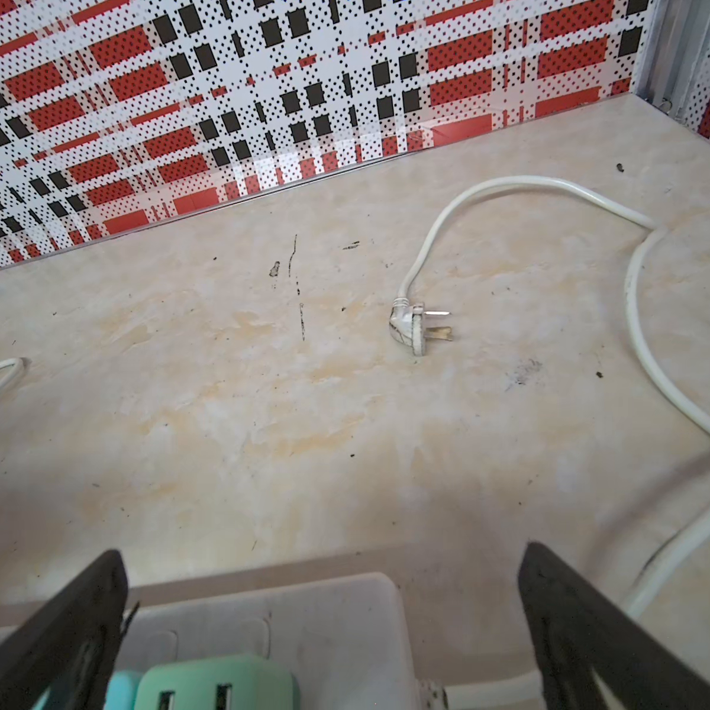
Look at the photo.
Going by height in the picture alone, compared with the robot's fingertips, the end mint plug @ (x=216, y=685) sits lower.
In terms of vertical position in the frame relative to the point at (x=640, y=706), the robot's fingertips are further up.
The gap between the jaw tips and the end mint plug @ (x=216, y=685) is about 0.060 metres.
